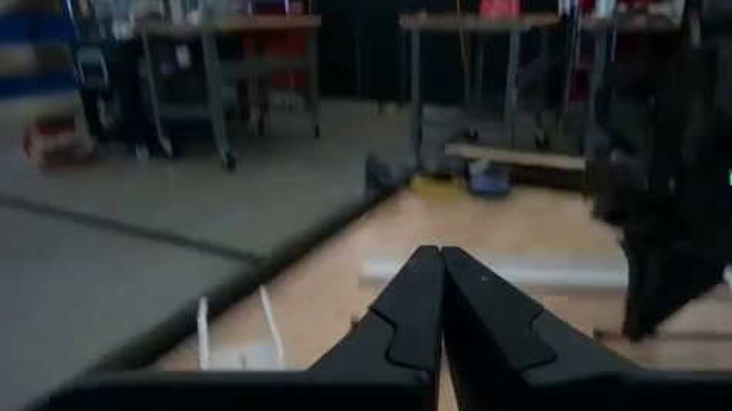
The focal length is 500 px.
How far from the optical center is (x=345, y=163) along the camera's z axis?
11.327ft

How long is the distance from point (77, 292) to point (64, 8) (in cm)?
407.8

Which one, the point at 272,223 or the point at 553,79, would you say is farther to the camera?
the point at 553,79

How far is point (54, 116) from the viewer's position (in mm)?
3649

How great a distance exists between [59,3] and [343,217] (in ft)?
17.998

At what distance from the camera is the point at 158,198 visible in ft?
9.652

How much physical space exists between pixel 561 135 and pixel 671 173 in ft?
11.702

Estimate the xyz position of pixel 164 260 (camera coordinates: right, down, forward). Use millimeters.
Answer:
(-865, 235, 2226)

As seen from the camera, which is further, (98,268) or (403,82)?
(403,82)

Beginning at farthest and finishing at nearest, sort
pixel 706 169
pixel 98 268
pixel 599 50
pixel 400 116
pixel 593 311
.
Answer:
pixel 400 116, pixel 599 50, pixel 98 268, pixel 593 311, pixel 706 169

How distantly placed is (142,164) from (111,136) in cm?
36.5

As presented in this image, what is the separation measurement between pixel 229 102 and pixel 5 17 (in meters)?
2.443

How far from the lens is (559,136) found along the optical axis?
3640 mm

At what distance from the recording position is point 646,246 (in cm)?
37.5

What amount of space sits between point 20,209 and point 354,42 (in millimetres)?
3156

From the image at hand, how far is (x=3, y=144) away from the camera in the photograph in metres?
4.251

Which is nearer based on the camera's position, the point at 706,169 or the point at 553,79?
the point at 706,169

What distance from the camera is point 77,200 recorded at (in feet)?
9.759

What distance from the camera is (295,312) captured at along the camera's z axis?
45.8 cm

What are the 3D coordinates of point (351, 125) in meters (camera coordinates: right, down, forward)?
(-0.125, -0.716, 4.493)

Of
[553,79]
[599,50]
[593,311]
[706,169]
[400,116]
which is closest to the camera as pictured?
[706,169]

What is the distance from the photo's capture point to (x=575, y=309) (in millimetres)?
440

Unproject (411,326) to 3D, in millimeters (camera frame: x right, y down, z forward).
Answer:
(6, 17, 71)
